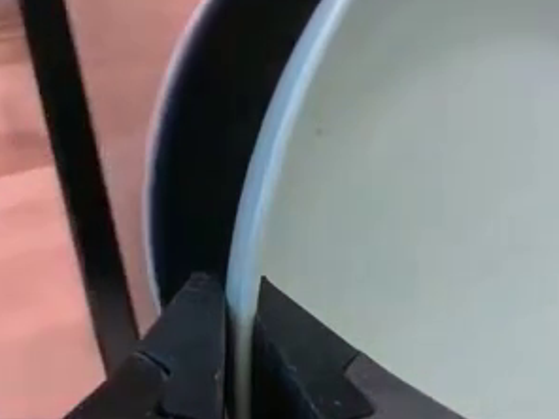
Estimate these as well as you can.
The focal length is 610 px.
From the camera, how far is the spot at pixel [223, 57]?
14.9 cm
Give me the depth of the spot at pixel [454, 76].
14.4 cm
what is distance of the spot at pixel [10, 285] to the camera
31.7 cm
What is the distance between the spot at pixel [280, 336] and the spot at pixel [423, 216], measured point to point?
7.5 cm
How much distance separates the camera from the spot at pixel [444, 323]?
15.6 cm
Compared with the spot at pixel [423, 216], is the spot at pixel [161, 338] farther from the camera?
nope
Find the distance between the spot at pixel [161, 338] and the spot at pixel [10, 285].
27.5 cm
